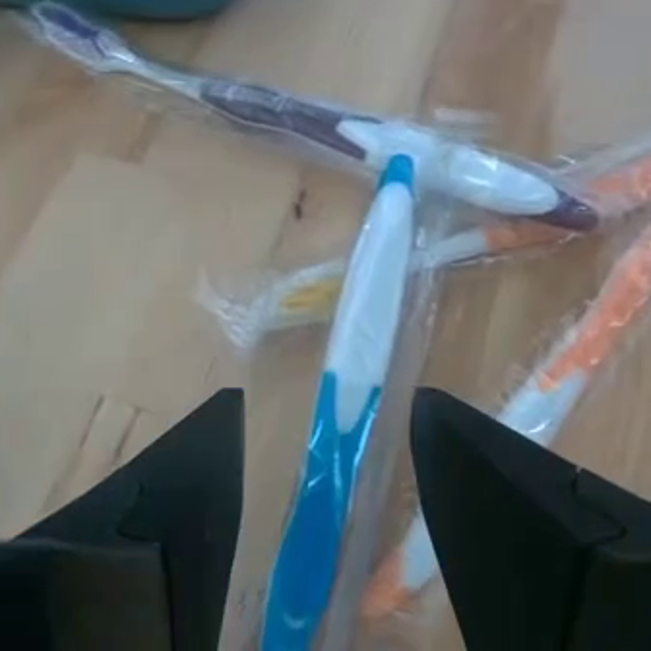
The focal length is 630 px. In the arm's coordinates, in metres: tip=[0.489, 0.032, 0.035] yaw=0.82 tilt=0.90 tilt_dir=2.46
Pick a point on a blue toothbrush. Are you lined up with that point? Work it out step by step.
Blue toothbrush: at (349, 372)
Going straight down, the gripper lands at: (340, 456)
Gap right in the picture ≈ 0.003 m
Gap up in the picture ≈ 0.017 m
Picture right, in the arm's axes = (cos(yaw), sin(yaw)) = (cos(0.82), sin(0.82)) = (0.682, 0.731)
Picture up, in the arm's axes = (-sin(yaw), cos(yaw)) = (-0.731, 0.682)
Move = gap right · picture right + gap up · picture up = 0.003 · (0.682, 0.731) + 0.017 · (-0.731, 0.682) = (-0.010, 0.014) m
New position = tip + move = (0.489, 0.032) + (-0.010, 0.014) = (0.479, 0.046) m
Length of the move = √((-0.010)² + 0.014²) = 0.017 m
Lined up (within 0.02 m)? 0.017 < 0.02, so yes
